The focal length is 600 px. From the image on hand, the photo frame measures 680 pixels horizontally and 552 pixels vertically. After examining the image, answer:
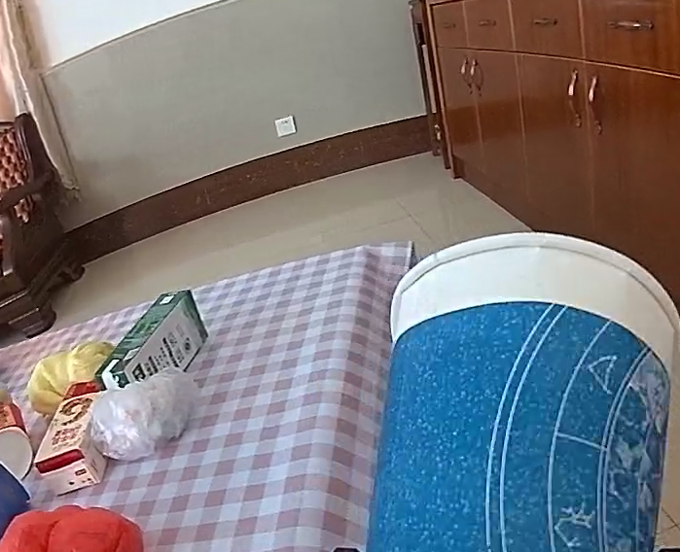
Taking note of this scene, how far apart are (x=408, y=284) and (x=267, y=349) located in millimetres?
407

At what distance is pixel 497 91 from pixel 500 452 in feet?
5.847

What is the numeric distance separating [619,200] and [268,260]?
125.3cm

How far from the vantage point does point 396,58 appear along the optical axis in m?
2.717

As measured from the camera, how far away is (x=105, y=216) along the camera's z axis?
9.296 feet

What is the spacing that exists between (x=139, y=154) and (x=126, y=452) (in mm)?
2585

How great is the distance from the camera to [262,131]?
2.798 meters

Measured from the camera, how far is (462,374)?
0.106 meters

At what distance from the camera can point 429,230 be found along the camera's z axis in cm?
196.7

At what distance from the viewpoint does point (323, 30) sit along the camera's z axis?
263.7cm

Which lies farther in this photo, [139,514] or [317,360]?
[317,360]

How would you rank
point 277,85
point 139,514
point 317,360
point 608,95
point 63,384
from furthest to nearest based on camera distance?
point 277,85, point 608,95, point 63,384, point 317,360, point 139,514

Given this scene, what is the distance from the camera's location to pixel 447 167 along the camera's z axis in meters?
2.541

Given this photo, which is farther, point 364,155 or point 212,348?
point 364,155

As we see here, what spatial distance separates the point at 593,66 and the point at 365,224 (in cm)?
114.9

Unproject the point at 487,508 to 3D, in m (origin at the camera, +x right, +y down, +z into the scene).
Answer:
(0.023, 0.037, 0.087)

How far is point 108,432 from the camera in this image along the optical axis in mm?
415

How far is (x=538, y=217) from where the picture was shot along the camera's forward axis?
166.6 cm

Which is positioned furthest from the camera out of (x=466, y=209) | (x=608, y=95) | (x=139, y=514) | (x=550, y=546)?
(x=466, y=209)

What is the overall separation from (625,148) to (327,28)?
1.893 meters

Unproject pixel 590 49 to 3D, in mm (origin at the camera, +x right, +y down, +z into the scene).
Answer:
(486, -504, 1124)

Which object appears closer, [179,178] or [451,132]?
[451,132]

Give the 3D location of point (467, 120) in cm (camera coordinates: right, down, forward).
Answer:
(42.8, -57.2, 207.9)
